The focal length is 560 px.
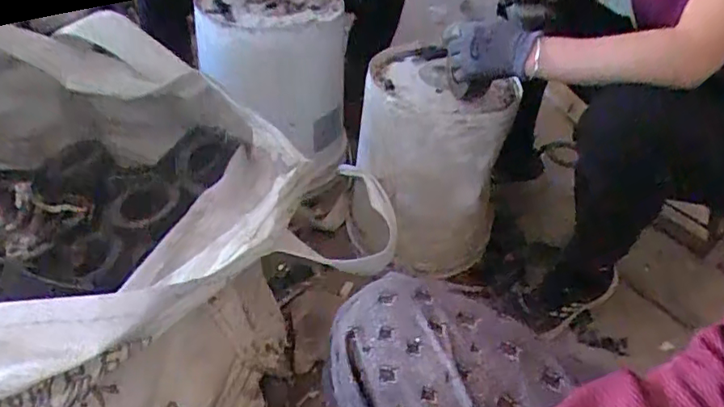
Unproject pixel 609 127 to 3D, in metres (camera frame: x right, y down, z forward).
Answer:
(0.353, -0.108, 0.801)

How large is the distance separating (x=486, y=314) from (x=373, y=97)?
1.802 ft

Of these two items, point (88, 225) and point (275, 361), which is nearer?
point (275, 361)

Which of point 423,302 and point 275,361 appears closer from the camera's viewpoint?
point 423,302

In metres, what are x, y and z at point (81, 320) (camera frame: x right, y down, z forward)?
(-0.250, 0.105, 0.501)

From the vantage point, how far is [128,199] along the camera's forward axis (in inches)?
38.45

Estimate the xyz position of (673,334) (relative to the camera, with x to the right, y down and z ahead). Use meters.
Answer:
(0.578, 0.244, 1.044)

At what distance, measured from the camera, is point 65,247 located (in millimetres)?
1015

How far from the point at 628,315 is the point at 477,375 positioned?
0.753 metres

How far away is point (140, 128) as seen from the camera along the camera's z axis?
3.400 ft

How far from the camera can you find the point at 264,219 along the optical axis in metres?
0.624

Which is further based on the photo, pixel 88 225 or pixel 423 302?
pixel 88 225

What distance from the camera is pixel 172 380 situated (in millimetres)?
688

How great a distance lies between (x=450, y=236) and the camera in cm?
100.9

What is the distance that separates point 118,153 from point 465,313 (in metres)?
0.921

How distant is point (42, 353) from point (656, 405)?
49.2cm

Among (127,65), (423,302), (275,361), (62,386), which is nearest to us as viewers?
(423,302)

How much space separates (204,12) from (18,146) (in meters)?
0.460

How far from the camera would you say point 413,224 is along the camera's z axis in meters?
0.975

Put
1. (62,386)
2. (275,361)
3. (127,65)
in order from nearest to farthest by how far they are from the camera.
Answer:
1. (62,386)
2. (275,361)
3. (127,65)

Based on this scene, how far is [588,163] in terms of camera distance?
830mm

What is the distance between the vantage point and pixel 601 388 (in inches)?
13.37

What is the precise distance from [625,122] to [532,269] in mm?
392
